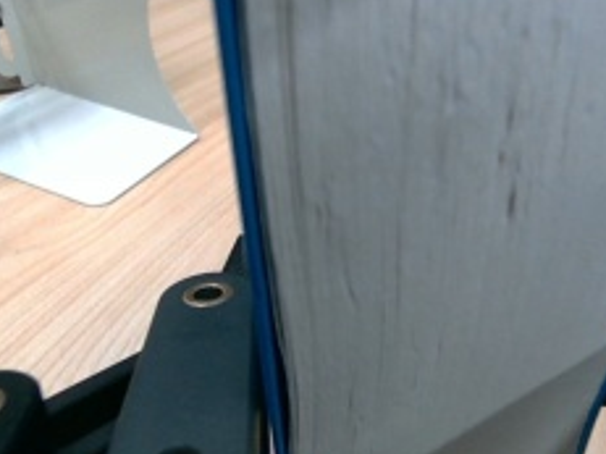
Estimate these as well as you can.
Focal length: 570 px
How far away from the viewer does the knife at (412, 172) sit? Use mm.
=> No knife in view, so I can't say.
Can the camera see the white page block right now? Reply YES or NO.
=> YES
